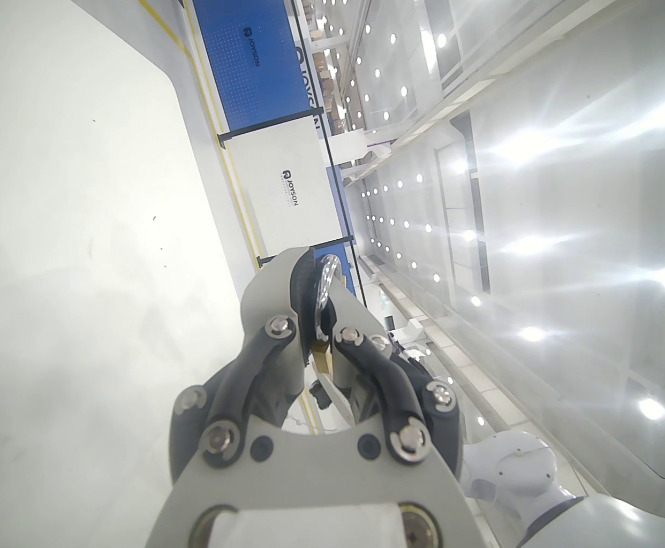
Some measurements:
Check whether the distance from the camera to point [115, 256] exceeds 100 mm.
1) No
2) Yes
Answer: 2
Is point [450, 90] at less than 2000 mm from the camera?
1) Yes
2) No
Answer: 2
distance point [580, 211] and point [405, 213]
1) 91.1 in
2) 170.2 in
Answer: 2
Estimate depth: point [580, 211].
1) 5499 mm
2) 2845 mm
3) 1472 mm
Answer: 2
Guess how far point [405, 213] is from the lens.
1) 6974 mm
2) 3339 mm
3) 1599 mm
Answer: 1
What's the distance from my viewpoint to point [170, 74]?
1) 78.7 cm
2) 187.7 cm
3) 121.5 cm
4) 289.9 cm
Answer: 2
